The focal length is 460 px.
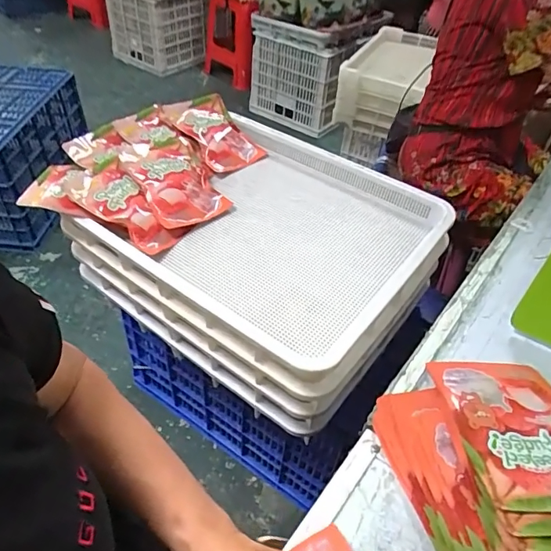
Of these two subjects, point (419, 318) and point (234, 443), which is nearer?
point (419, 318)

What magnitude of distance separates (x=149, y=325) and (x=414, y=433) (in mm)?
539

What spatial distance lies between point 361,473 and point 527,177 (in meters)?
0.83

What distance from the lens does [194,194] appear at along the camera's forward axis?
886 millimetres

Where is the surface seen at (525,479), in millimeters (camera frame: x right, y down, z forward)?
(261, 213, 478)

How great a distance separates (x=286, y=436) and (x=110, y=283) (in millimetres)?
483

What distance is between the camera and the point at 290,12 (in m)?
1.93

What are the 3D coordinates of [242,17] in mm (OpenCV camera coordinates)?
(-160, -1235, 2221)

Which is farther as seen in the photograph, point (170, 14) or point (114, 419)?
point (170, 14)

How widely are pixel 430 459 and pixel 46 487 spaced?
42.1 cm

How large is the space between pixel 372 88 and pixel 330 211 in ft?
2.20

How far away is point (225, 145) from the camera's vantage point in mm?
1022

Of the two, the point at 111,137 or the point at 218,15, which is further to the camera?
the point at 218,15

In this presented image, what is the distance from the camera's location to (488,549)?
45.1cm

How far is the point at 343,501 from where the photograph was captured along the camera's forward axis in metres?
0.51

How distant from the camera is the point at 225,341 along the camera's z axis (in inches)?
28.48

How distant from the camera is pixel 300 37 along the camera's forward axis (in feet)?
6.48

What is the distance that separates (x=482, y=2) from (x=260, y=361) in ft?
2.94

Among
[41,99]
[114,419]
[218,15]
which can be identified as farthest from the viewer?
[218,15]

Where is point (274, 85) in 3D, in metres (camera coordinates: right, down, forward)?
(-0.006, -0.914, 2.231)

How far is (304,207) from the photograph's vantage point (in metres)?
0.96

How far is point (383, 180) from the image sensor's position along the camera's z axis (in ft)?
3.09

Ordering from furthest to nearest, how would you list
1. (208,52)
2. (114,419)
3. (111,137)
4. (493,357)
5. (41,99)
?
(208,52) > (41,99) > (111,137) > (493,357) > (114,419)
